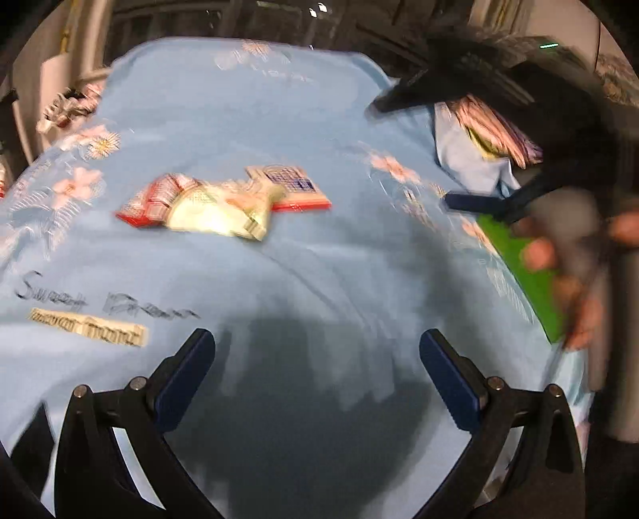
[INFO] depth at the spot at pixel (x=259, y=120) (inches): 16
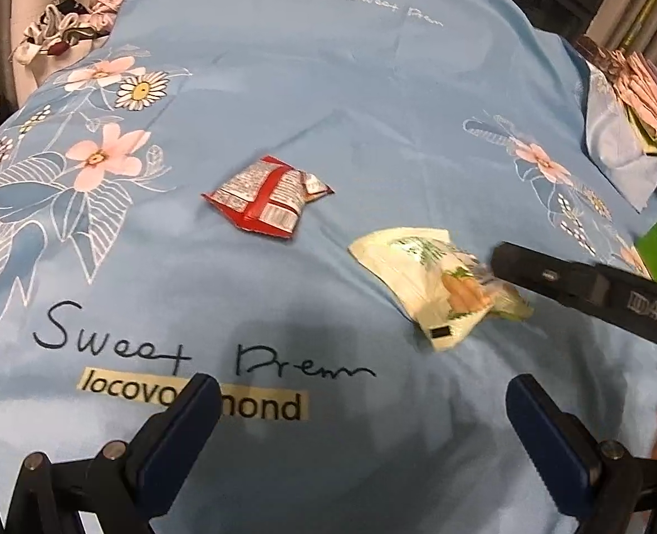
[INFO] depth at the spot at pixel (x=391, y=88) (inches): 16
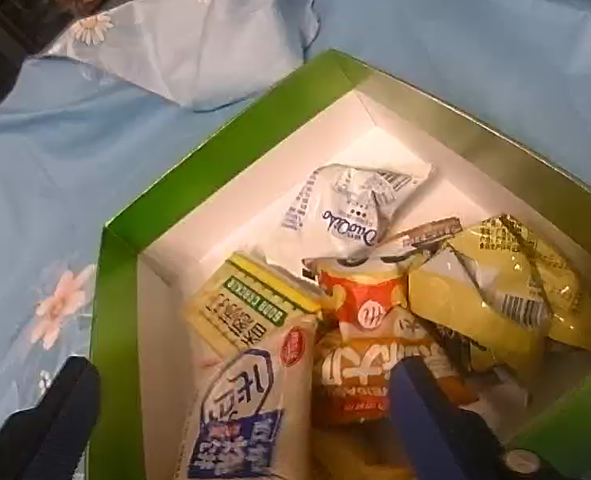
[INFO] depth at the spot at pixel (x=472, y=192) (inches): 9
